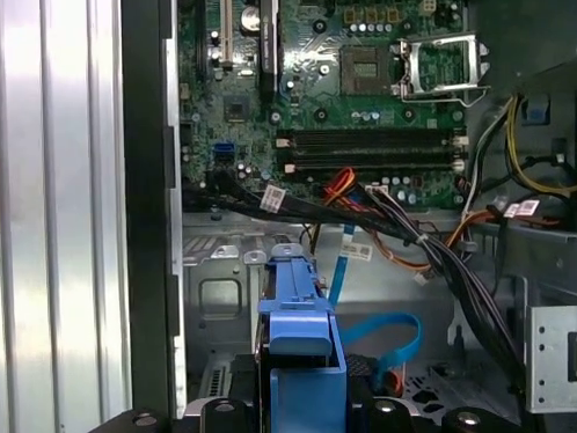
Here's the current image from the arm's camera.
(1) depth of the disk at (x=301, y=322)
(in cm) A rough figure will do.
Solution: around 13 cm
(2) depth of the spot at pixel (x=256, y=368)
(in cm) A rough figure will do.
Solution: around 14 cm
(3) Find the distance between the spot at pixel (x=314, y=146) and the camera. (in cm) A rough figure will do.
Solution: around 38 cm
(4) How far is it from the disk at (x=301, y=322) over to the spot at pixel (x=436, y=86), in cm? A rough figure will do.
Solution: around 31 cm
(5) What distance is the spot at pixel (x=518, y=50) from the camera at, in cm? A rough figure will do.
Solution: around 33 cm
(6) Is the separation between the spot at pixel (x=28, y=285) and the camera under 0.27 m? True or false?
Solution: false
